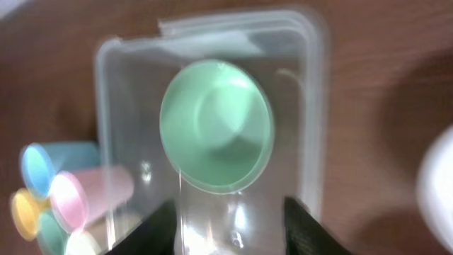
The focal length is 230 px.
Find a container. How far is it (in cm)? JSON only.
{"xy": [267, 41], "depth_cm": 15.4}
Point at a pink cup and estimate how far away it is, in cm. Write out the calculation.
Position in the image: (81, 199)
Endpoints: (78, 171), (103, 214)
Size in pixels = √((103 − 78)² + (214 − 171)²) = 50 px
Real size ≈ 6.6 cm
Distance from the camera = focal length × real size / size in pixels = 230 × 6.6 / 50 = 30.4 cm
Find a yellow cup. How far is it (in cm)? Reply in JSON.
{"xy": [27, 207], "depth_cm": 39.3}
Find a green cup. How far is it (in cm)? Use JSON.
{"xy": [217, 131], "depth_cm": 26.3}
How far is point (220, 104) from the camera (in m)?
0.259
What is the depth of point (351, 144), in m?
0.205
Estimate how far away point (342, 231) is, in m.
0.217
